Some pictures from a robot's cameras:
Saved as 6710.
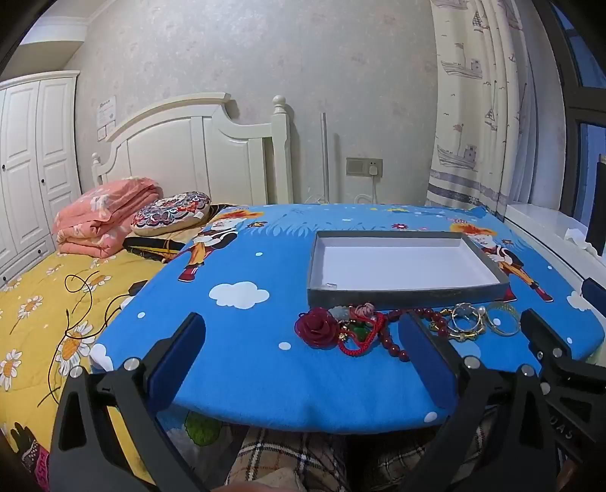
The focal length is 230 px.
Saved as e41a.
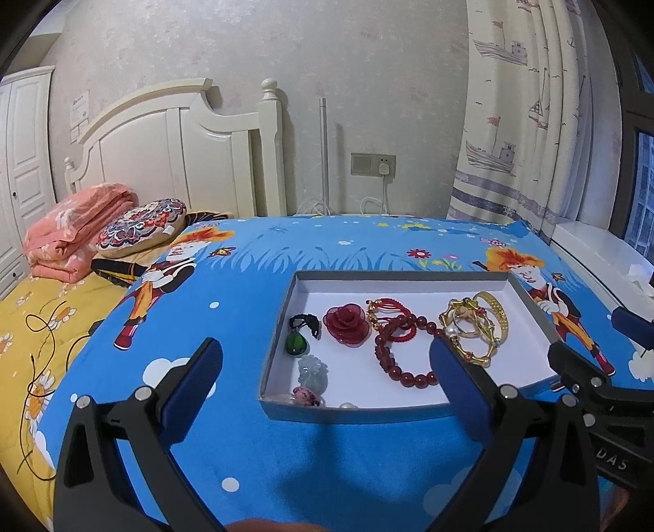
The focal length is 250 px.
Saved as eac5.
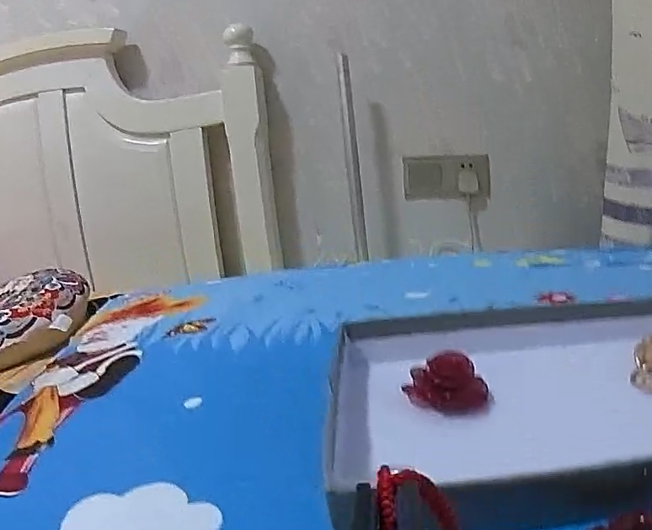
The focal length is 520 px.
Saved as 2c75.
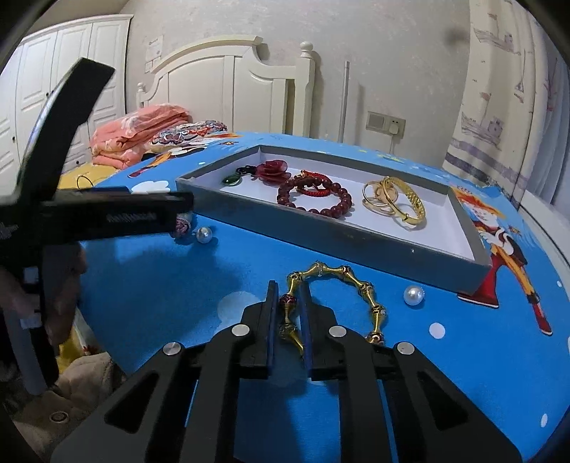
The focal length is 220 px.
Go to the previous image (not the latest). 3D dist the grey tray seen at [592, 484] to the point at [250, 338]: 0.310 meters.
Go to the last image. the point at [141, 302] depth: 0.118 meters.
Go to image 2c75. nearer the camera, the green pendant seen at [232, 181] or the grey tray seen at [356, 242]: The grey tray.
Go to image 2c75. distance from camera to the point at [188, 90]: 1.093 meters.
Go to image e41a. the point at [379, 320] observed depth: 0.258 meters.
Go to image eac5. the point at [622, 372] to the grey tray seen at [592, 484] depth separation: 0.116 meters.
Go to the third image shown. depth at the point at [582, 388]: 0.271 meters.
